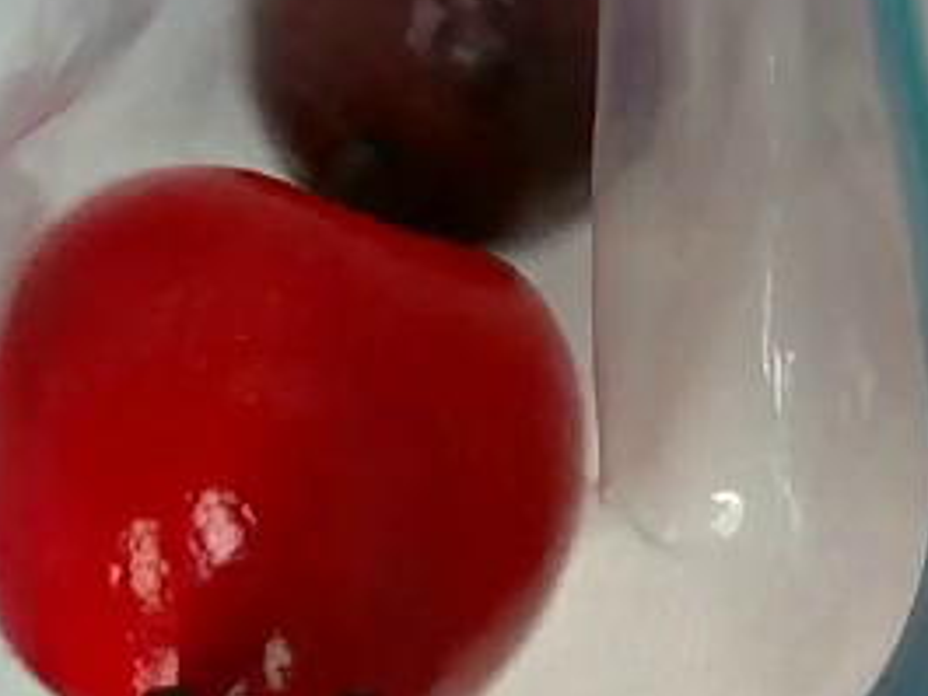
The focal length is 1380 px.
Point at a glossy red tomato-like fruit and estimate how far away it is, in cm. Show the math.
Location: (274, 463)
Edges: (189, 686), (362, 217)
Span in pixels = √((362 - 189)² + (686 - 217)²) = 500 px
True span ≈ 5.3 cm
Depth = focal length × true span / span in pixels = 1380 × 5.3 / 500 = 14.6 cm
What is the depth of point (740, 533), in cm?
24.0
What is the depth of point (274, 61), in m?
0.244
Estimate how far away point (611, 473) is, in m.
0.248
